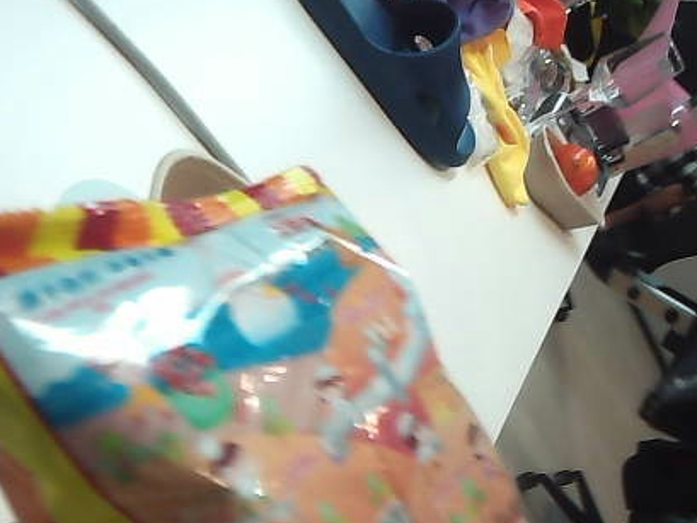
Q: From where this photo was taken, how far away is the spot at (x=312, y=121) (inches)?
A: 23.3in
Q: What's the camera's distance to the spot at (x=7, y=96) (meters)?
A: 0.340m
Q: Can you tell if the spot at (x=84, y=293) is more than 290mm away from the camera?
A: No
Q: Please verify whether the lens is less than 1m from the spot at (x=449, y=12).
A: Yes
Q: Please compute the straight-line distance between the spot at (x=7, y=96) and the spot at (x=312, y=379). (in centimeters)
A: 24.9cm
